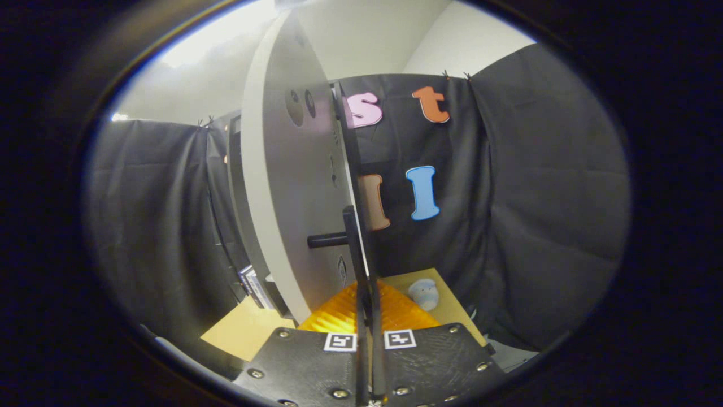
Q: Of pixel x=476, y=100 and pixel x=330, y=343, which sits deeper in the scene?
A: Pixel x=476, y=100.
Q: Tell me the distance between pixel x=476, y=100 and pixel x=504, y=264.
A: 113.3 cm.
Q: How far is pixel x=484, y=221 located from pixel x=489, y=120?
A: 67.2 cm.
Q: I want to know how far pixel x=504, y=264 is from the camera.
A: 82.7 cm.
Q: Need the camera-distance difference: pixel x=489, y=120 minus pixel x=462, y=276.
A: -26.9 cm.
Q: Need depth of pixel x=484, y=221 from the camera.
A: 92.2 cm.
